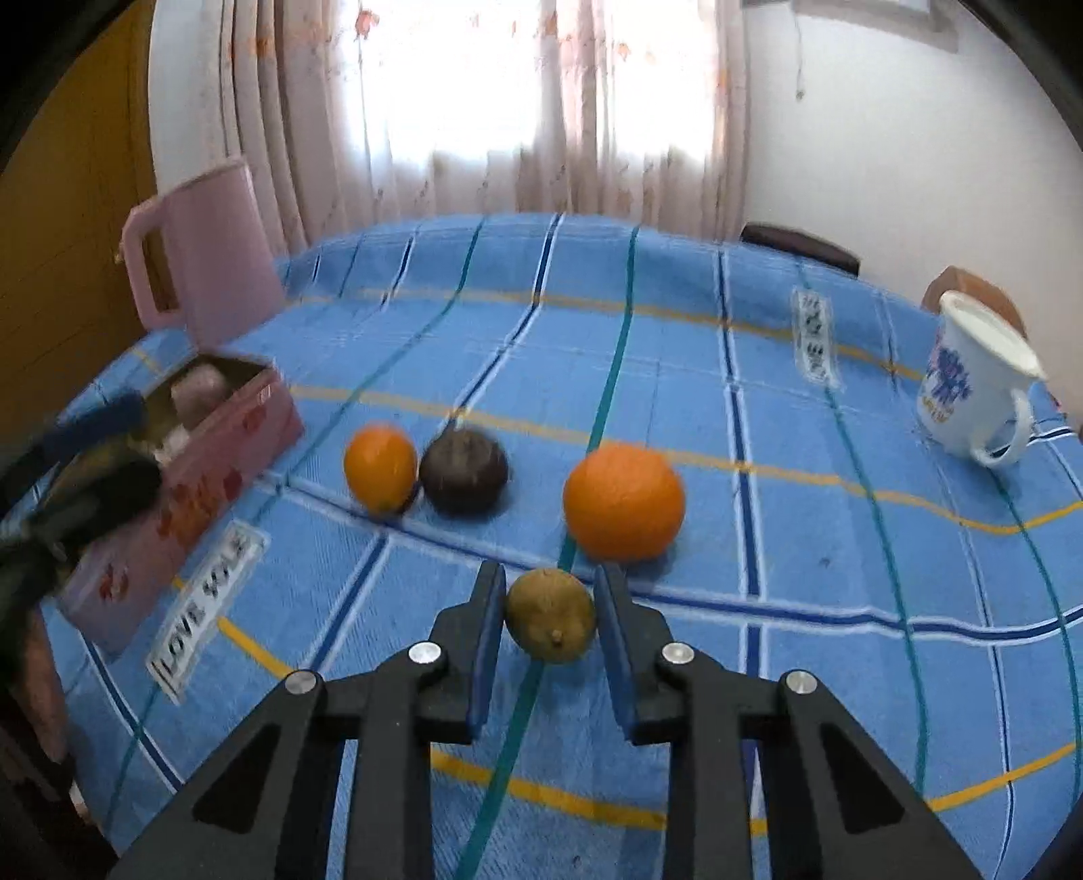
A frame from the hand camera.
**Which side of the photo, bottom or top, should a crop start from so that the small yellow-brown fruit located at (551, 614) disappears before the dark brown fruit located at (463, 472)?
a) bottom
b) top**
a

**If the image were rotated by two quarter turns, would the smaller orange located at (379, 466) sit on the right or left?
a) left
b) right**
b

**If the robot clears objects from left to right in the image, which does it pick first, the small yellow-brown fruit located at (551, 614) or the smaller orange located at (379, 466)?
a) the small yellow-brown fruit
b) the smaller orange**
b

